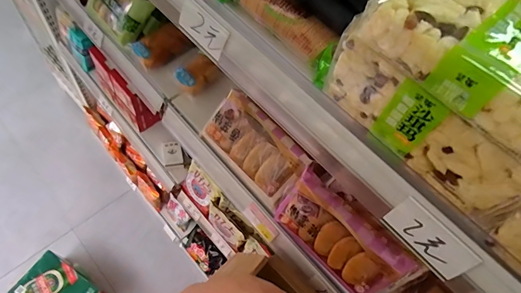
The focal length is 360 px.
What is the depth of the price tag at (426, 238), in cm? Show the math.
Opposite edges: (395, 207), (466, 272)
True span ≈ 8.0 cm
Span in the image = √((466 − 395)² + (272 − 207)²) = 96 px
Distance = focal length × true span ÷ span in the image = 360 × 8.0 ÷ 96 = 30.0 cm
